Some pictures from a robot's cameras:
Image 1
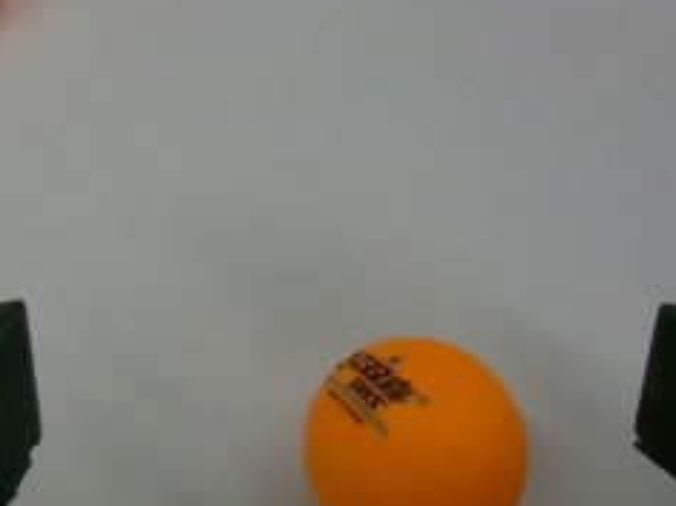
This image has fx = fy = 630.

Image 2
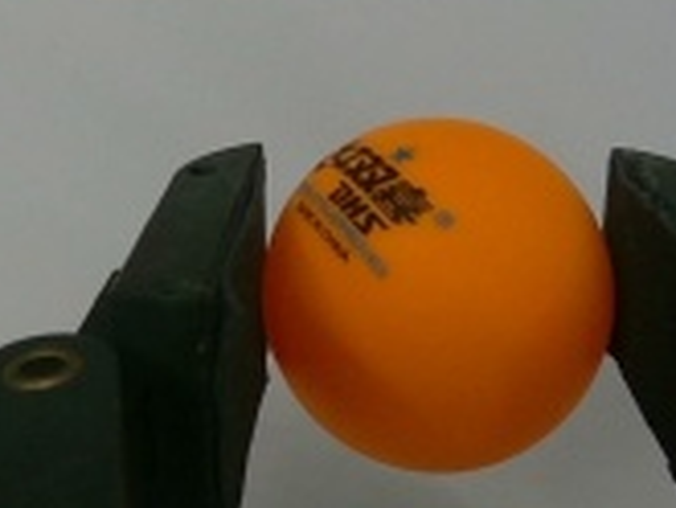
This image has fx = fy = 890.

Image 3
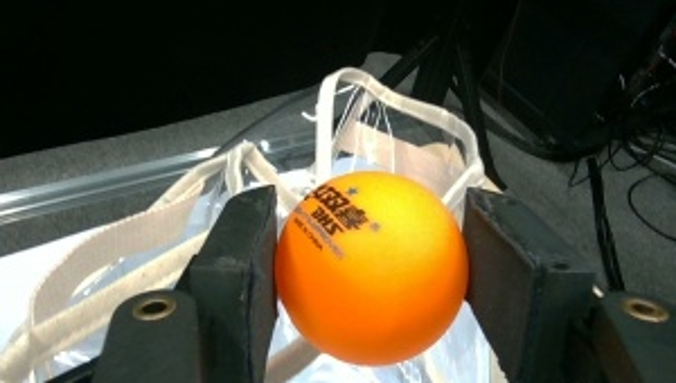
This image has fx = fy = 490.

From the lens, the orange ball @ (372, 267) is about seventy-one millimetres away.
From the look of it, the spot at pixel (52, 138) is one thousand one hundred seventy millimetres from the camera.
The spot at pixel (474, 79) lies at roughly one thousand four hundred sixty millimetres from the camera.
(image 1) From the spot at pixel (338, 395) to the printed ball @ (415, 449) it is sixteen millimetres.
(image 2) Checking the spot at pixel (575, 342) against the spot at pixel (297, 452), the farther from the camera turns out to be the spot at pixel (297, 452).
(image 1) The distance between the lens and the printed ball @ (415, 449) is ninety-six millimetres.
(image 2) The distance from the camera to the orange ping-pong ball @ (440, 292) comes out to seventy-one millimetres.
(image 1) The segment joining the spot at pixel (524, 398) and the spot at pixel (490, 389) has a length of forty-two millimetres.
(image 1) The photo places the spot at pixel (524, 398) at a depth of one hundred forty-two millimetres.
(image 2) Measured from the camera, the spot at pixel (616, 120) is one hundred eighty-four millimetres away.
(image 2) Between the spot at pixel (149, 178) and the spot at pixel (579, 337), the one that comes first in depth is the spot at pixel (579, 337).
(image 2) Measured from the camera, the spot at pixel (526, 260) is seventy-three millimetres away.
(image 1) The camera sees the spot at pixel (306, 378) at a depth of one hundred forty-two millimetres.
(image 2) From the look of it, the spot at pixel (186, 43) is one hundred ninety-three millimetres from the camera.
